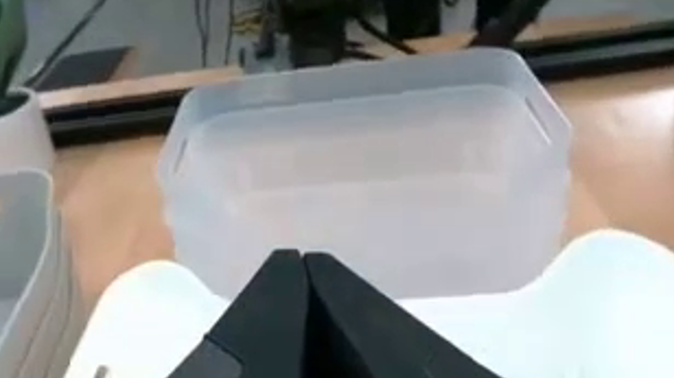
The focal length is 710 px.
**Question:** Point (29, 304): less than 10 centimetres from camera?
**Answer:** no

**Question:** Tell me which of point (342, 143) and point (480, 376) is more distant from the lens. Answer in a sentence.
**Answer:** As for point (342, 143) and point (480, 376), the farther away is point (342, 143).

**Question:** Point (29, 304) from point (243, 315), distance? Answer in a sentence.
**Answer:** In the real scene, point (29, 304) and point (243, 315) are separated by 24.8 centimetres, point to point.

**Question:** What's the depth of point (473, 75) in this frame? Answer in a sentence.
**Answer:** The distance from the camera to point (473, 75) is 42.4 centimetres.

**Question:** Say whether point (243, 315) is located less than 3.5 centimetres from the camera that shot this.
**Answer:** no

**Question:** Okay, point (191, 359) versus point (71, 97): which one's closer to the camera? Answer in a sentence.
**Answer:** Comparing point (191, 359) with point (71, 97), the nearer to the camera is point (191, 359).

